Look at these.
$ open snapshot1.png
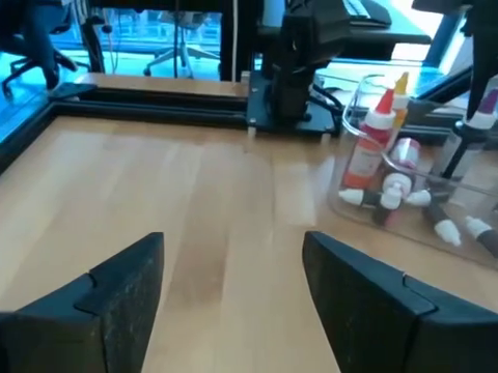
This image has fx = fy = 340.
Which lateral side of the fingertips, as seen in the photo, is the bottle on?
right

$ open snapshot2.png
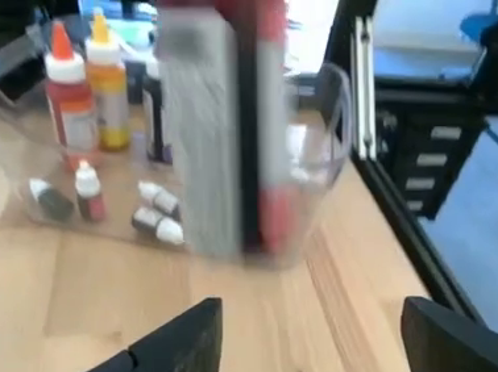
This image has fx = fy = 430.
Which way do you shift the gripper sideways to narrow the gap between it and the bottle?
left

